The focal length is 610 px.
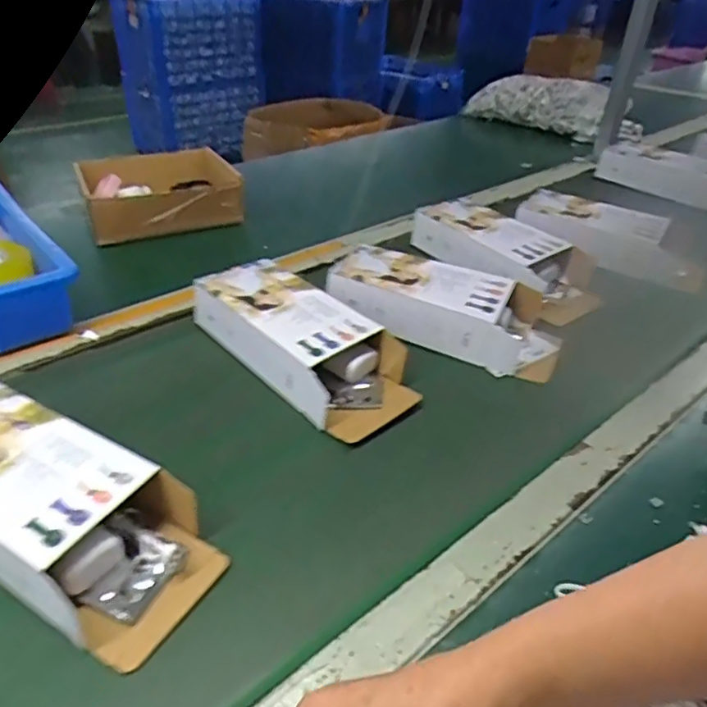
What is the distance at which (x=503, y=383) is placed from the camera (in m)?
0.62

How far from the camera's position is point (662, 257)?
2.682ft

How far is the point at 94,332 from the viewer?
25.10 inches

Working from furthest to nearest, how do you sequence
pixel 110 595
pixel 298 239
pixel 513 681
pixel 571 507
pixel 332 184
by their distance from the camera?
1. pixel 298 239
2. pixel 332 184
3. pixel 571 507
4. pixel 110 595
5. pixel 513 681

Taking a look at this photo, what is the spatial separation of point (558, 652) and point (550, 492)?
0.25 meters

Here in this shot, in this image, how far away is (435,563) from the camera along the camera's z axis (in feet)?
1.43

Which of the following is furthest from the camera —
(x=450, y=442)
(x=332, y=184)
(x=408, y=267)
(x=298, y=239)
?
(x=298, y=239)

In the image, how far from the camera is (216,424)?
2.000 ft

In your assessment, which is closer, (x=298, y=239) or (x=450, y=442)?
(x=450, y=442)

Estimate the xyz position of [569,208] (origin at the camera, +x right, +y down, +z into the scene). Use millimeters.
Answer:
(304, -203, 853)

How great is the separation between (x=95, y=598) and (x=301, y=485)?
0.734 feet

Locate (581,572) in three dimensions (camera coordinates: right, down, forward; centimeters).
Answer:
(16.0, 15.4, 42.6)

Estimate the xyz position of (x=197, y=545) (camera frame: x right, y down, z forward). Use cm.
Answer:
(-11.3, 13.9, 43.8)

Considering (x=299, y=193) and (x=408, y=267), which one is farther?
(x=299, y=193)

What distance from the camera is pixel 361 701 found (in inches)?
10.31

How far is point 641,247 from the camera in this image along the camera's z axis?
0.81 meters

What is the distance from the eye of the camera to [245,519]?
23.37 inches

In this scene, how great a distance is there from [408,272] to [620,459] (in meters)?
0.29

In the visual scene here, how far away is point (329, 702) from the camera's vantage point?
269 millimetres

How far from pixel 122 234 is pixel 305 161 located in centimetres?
101.4

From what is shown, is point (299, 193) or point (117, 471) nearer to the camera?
point (117, 471)

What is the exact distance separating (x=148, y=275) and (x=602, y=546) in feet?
2.15

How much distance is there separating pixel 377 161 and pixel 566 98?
0.51 m
